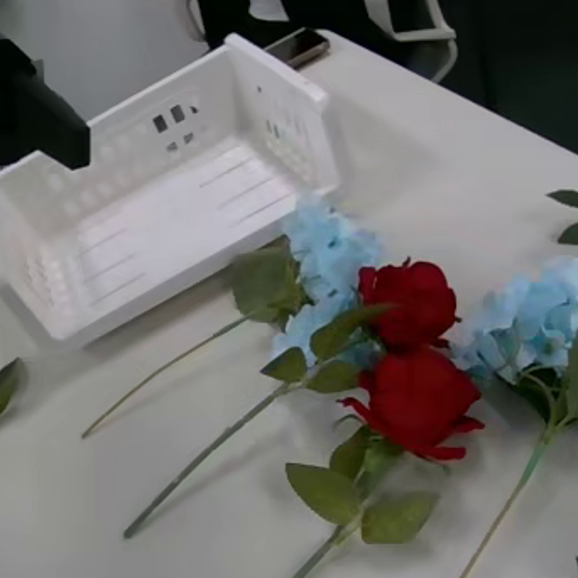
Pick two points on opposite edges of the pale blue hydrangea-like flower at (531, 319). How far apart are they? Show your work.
Real span ≈ 5.9 cm
Edge pixels: (497, 293), (568, 348)
Span in pixels = √((568 − 497)² + (348 − 293)²) = 90 px
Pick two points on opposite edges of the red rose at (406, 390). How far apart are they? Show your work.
Real span ≈ 6.9 cm
Edge pixels: (376, 368), (462, 431)
Span in pixels = √((462 − 376)² + (431 − 368)²) = 107 px
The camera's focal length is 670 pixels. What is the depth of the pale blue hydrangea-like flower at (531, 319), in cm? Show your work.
Distance = focal length × real span / span in pixels = 670 × 5.9 / 90 = 43.9 cm
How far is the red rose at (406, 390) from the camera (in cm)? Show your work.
Distance = focal length × real span / span in pixels = 670 × 6.9 / 107 = 43.2 cm
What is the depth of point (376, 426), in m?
0.435
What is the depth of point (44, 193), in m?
0.840
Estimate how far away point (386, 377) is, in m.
0.450
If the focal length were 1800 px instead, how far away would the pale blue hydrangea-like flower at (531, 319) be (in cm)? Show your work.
Distance = focal length × real span / span in pixels = 1800 × 5.9 / 90 = 118.0 cm
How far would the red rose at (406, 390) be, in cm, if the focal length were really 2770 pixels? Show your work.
Distance = focal length × real span / span in pixels = 2770 × 6.9 / 107 = 178.6 cm
